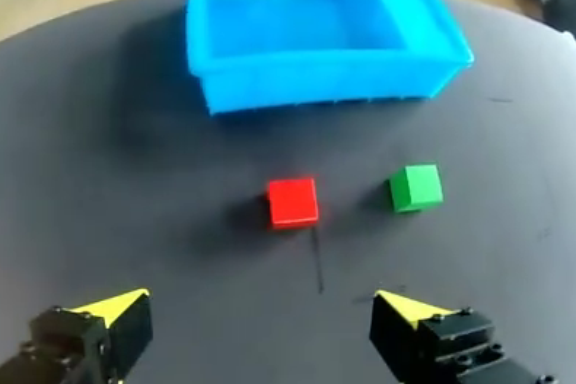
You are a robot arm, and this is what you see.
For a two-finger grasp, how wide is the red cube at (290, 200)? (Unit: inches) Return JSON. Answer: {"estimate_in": 1.3}
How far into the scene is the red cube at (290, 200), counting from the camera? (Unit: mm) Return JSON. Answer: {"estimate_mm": 202}
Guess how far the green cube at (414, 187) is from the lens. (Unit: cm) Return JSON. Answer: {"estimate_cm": 20.4}
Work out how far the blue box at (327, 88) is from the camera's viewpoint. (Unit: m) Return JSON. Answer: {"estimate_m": 0.230}
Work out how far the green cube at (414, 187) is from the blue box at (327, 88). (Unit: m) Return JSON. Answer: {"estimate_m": 0.102}
